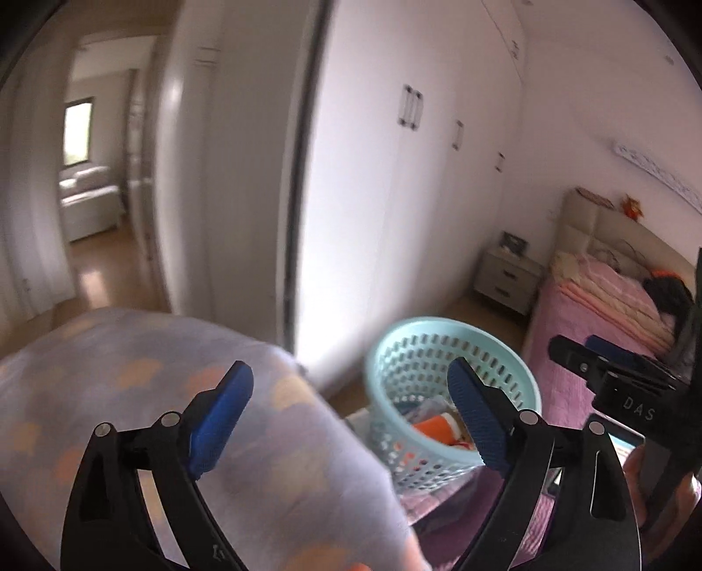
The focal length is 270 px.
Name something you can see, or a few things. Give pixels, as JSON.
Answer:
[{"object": "patterned blanket", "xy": [110, 378]}]

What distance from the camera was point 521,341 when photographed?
62.56 inches

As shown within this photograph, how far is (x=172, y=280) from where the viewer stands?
89.4 cm

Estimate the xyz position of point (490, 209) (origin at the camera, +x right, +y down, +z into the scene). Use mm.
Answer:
(986, -576, 1660)

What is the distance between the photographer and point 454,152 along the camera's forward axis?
0.92m

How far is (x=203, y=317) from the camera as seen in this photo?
1081 millimetres

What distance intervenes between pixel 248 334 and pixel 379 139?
2.357ft

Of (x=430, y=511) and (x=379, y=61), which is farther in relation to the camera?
(x=379, y=61)

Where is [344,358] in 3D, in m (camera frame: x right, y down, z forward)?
(-0.022, 0.245, 0.962)

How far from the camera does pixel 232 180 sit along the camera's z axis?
66.3 cm

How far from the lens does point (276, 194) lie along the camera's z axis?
0.53 meters

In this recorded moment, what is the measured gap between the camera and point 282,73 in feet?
1.35

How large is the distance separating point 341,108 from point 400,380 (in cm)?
54.2

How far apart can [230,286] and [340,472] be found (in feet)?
2.63

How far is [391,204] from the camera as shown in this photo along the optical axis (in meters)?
0.76

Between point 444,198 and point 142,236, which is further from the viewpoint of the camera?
point 142,236

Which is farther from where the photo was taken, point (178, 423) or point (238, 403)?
point (238, 403)

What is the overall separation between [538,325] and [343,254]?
0.98m
